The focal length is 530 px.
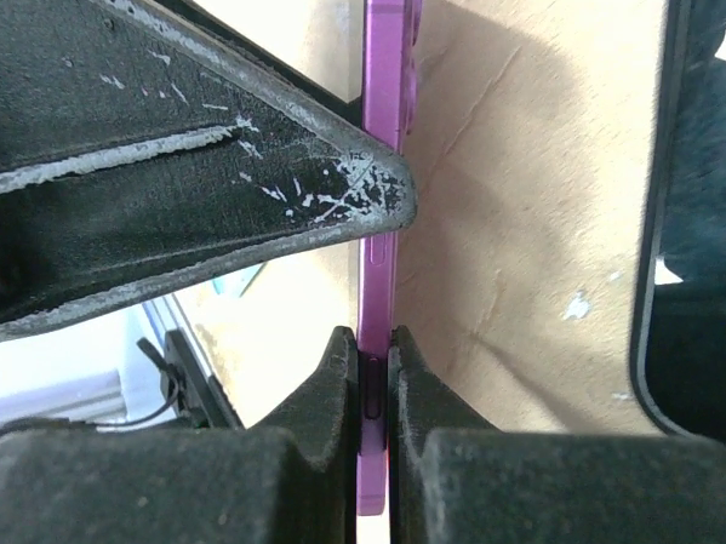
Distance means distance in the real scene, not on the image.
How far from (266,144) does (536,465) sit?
7.2 centimetres

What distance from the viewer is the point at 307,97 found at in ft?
0.29

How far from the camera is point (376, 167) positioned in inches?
3.77

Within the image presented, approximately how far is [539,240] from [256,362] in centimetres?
21.0

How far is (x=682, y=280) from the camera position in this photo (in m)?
0.09

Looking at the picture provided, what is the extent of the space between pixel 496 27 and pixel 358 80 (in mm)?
62

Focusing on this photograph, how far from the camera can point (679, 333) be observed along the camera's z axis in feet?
0.31

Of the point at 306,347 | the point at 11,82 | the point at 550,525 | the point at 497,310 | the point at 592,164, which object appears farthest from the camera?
the point at 306,347

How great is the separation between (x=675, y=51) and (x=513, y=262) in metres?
0.06

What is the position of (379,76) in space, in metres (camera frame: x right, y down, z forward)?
(0.003, -0.035, 0.095)

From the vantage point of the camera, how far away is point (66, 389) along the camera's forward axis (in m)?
0.65

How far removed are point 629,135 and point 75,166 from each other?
105mm

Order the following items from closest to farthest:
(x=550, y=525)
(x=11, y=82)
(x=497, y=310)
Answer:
1. (x=550, y=525)
2. (x=11, y=82)
3. (x=497, y=310)

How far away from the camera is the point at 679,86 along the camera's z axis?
0.09 metres

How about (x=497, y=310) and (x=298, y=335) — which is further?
(x=298, y=335)

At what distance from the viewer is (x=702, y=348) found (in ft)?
0.30

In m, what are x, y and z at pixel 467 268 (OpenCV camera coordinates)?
(0.031, -0.001, 0.154)

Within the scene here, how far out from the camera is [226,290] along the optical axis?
323mm

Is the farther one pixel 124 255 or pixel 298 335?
pixel 298 335

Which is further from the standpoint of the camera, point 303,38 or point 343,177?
point 303,38

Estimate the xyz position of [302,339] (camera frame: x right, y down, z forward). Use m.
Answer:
(-0.029, 0.032, 0.250)

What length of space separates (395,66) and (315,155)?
2.2cm

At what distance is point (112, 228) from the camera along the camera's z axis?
0.301 feet
